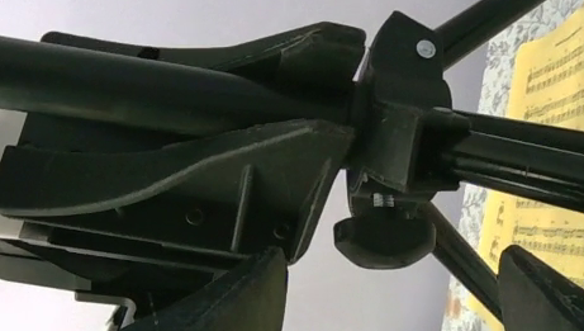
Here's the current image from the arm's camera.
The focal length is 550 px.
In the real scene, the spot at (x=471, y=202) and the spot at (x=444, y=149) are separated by 59 centimetres, point to point.
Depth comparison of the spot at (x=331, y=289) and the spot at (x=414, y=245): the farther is the spot at (x=331, y=289).
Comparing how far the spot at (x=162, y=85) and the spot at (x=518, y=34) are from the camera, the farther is the spot at (x=518, y=34).
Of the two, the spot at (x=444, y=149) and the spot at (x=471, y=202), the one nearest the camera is the spot at (x=444, y=149).
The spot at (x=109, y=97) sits 16 centimetres from the camera.
